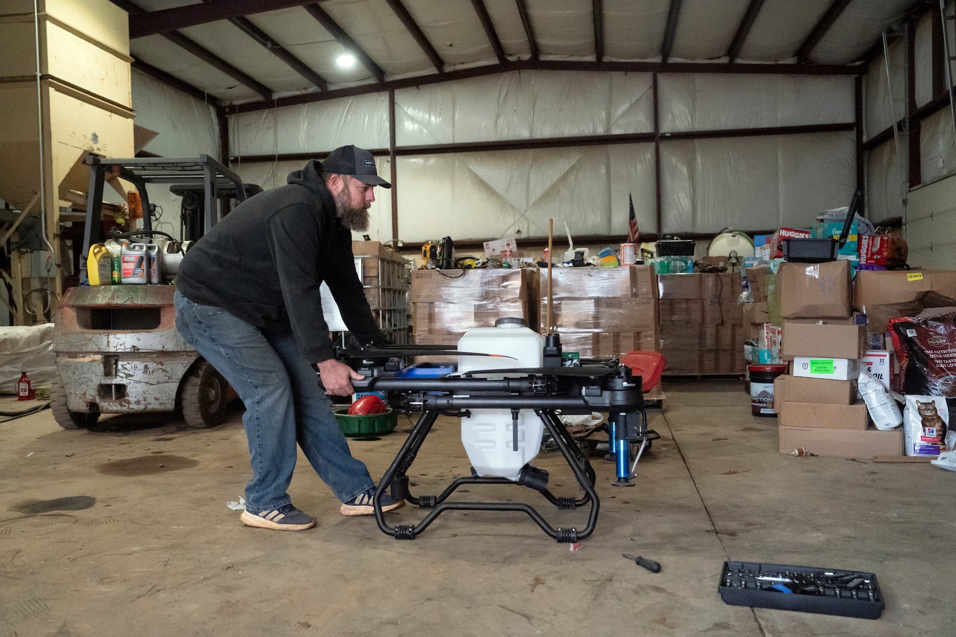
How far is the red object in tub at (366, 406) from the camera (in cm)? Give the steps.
Endpoints: (347, 411), (389, 409)
Real size ~ 29.4 cm
Apparent size = sqrt((389 - 347)**2 + (411 - 409)**2) = 42 px
Focal length ~ 690 px
Depth = focal length * real size / apparent size = 690 * 29.4 / 42 = 483.0 cm
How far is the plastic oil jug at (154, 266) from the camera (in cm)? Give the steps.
Endpoints: (153, 243), (154, 284)
Real size ~ 29.4 cm
Apparent size = sqrt((154 - 153)**2 + (284 - 243)**2) = 41 px
Depth = focal length * real size / apparent size = 690 * 29.4 / 41 = 494.8 cm
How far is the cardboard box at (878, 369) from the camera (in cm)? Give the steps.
Endpoints: (887, 350), (887, 388)
Real size ~ 21.5 cm
Apparent size = 388 - 350 = 38 px
Depth = focal length * real size / apparent size = 690 * 21.5 / 38 = 390.4 cm
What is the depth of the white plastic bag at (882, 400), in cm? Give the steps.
Endpoints: (863, 371), (890, 429)
Real size ~ 34.9 cm
Apparent size = sqrt((890 - 863)**2 + (429 - 371)**2) = 64 px
Depth = focal length * real size / apparent size = 690 * 34.9 / 64 = 376.3 cm
